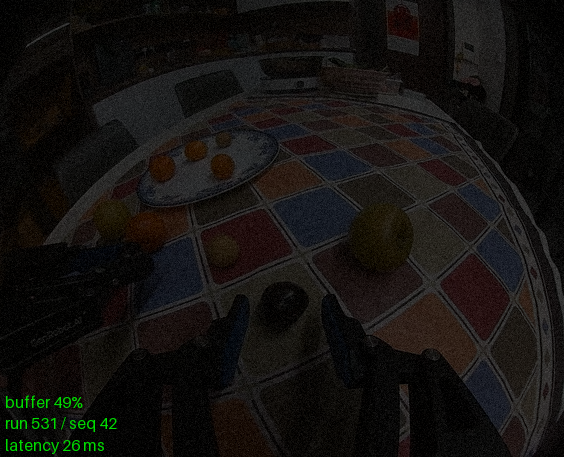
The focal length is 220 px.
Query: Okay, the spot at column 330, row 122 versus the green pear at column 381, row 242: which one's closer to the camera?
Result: The green pear at column 381, row 242 is nearer the lens.
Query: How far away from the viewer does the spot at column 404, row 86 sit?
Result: The camera is 1.537 meters from the spot at column 404, row 86.
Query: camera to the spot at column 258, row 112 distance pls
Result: 0.483 meters.
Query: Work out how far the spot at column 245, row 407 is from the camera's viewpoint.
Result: Roughly 0.099 meters from the viewpoint.
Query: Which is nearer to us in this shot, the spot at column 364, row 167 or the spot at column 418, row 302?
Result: The spot at column 418, row 302 is nearer the lens.
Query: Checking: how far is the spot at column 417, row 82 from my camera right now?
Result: Close to 1.442 meters.
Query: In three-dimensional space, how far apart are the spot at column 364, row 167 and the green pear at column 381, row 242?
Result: That's roughly 0.164 meters.
